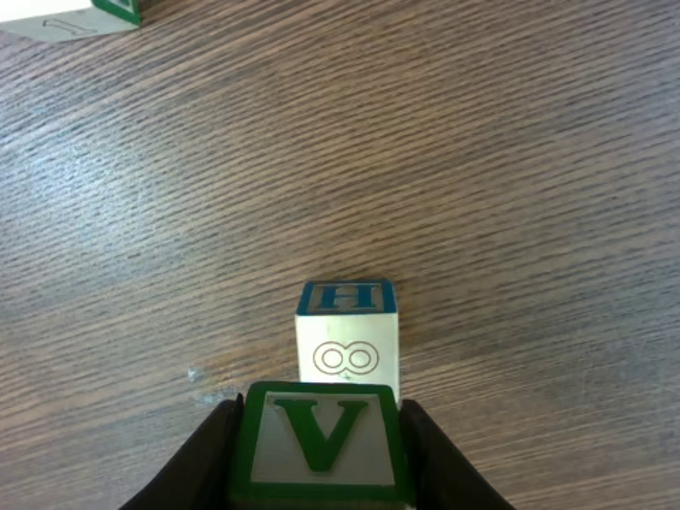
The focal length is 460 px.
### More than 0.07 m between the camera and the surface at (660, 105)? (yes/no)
yes

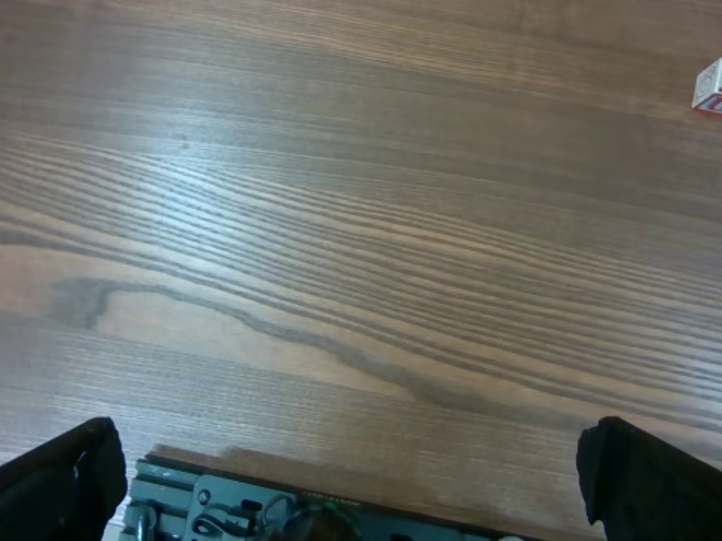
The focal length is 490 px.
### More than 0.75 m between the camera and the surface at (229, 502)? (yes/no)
no

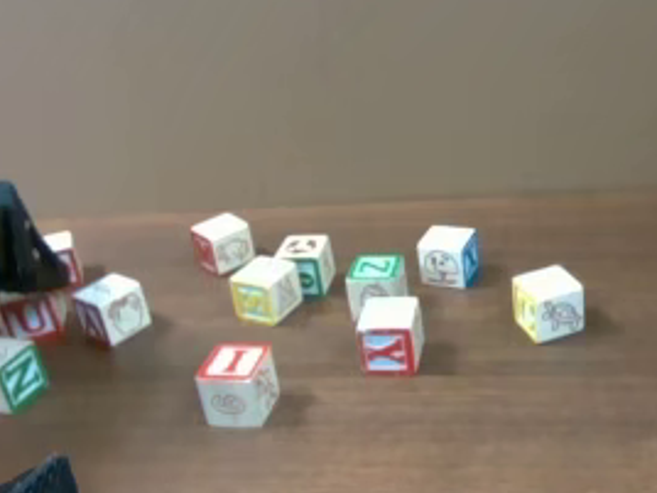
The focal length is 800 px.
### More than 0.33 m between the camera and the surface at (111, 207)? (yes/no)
yes

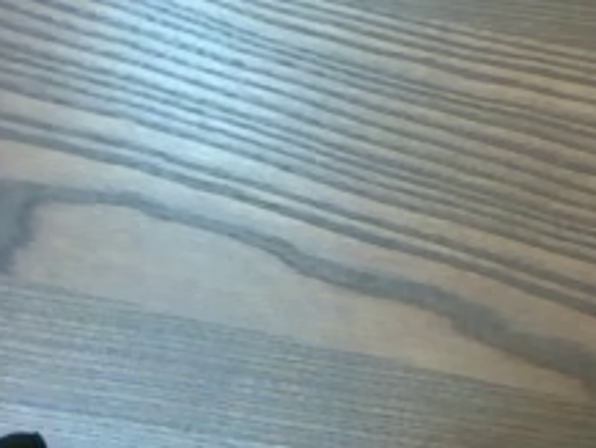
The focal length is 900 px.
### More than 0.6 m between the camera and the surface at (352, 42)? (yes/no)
no

